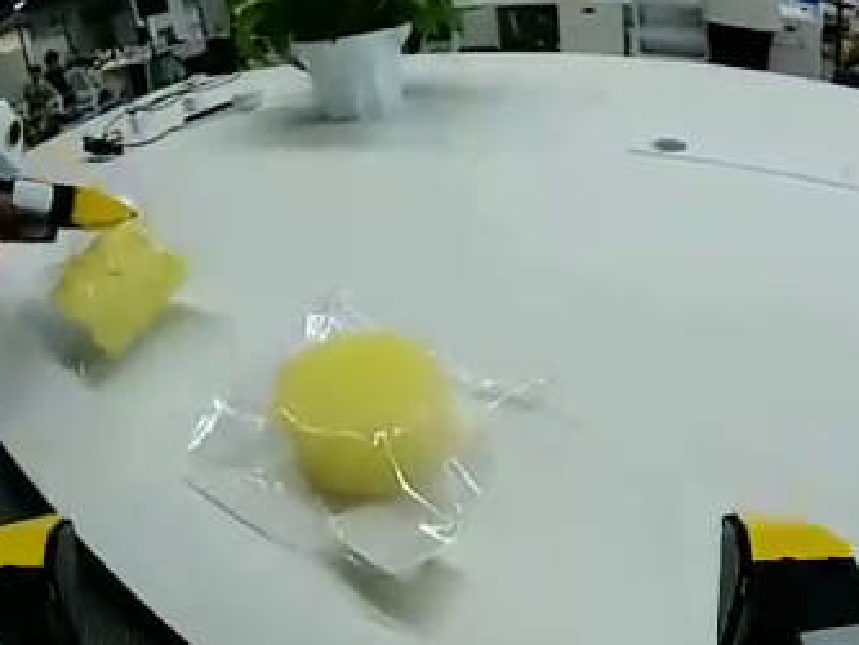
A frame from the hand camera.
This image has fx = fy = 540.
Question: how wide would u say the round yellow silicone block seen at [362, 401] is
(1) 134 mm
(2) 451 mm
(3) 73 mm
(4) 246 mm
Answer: 3

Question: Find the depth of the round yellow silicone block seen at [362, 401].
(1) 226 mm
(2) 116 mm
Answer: 1

